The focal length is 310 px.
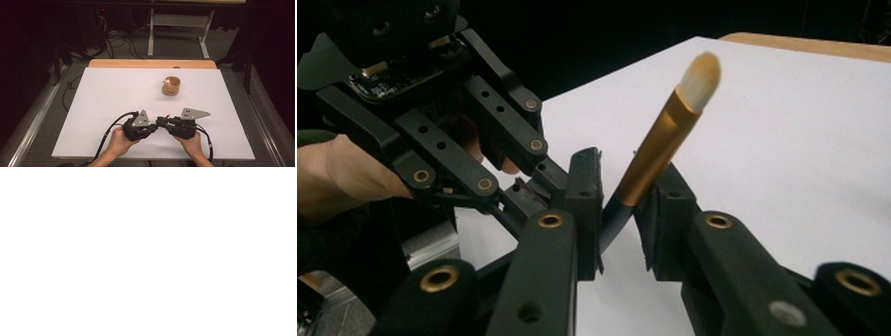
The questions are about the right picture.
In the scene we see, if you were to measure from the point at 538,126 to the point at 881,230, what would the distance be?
0.219 m

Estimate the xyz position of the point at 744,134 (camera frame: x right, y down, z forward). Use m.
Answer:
(0.151, -0.034, 0.301)

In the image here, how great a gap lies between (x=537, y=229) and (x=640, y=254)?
0.542ft

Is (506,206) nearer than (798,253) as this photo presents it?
Yes

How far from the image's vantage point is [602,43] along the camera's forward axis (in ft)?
3.539

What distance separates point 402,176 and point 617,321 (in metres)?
0.145

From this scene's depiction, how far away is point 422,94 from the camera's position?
123 millimetres

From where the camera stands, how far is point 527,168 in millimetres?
134

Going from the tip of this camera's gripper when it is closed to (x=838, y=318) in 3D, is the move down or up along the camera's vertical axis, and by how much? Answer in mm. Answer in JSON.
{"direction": "down", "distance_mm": 18}

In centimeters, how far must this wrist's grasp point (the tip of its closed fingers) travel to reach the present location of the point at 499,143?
6.3

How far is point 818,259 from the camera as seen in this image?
18.4cm

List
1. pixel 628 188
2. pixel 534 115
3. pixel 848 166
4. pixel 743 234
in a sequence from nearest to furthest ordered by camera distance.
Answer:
pixel 743 234, pixel 628 188, pixel 534 115, pixel 848 166

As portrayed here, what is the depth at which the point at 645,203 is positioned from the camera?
3.63 inches

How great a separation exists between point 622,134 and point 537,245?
30.3 cm

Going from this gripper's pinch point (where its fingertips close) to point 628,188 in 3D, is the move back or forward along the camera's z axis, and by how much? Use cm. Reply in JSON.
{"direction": "back", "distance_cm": 2.7}

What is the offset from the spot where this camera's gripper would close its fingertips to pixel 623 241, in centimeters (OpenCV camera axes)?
(1.5, 4.7, 12.0)

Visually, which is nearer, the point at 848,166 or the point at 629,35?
the point at 848,166

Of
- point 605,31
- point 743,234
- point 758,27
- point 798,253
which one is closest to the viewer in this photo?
point 743,234

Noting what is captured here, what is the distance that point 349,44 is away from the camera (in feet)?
0.332

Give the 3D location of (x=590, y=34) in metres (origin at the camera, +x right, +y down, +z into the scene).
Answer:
(-0.008, -0.466, 1.048)

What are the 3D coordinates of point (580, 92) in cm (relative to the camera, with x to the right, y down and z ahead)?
(-2.0, -12.5, 49.9)

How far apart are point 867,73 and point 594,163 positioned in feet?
1.319

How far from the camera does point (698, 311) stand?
0.233 feet

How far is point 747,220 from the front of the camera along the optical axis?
0.721 ft

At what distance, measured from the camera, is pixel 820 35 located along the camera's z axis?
123.8 cm

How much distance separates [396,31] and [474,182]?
0.204 ft
